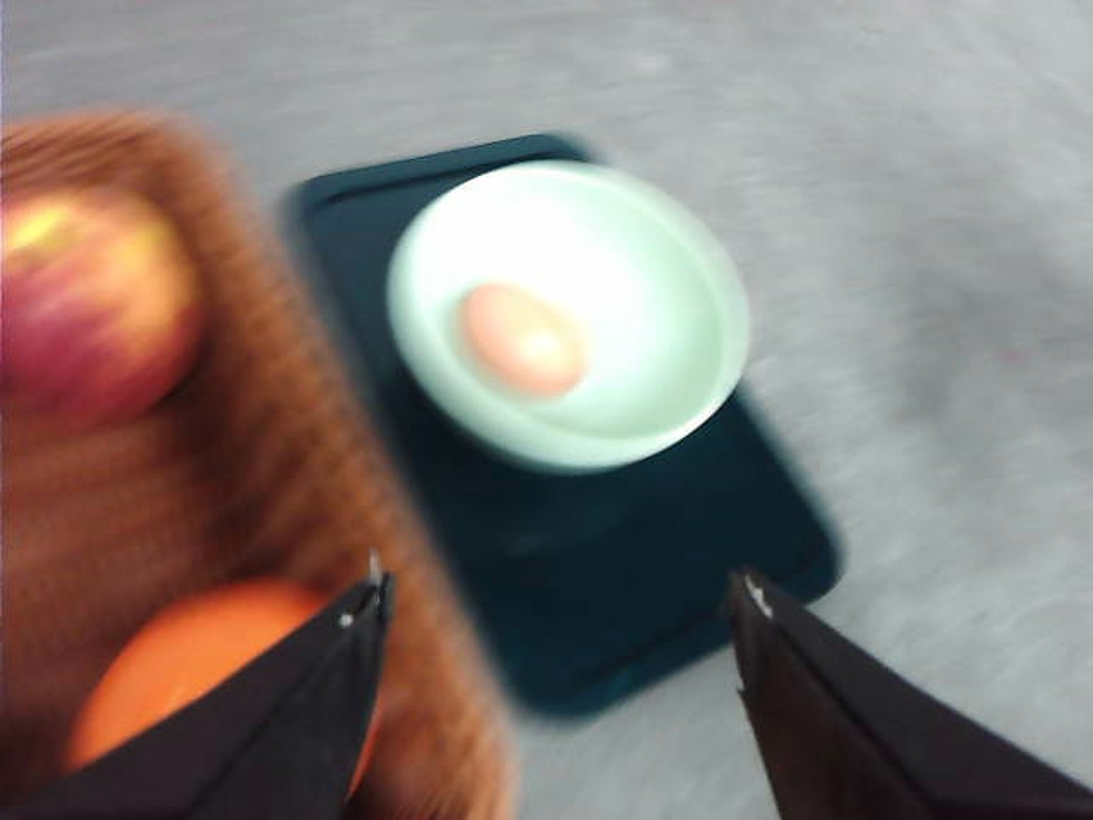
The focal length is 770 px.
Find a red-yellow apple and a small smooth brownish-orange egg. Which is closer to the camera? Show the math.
Red-yellow apple: at (105, 311), depth: about 24.1 cm
Small smooth brownish-orange egg: at (525, 340), depth: about 34.1 cm
Comparison: 24.1 < 34.1
Closer to the camera: red-yellow apple
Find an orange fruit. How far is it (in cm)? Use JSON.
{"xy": [207, 636], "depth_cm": 21.1}
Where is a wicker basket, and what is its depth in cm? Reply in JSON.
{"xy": [257, 470], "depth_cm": 28.4}
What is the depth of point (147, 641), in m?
0.21
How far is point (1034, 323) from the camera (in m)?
0.46
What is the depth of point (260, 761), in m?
0.08
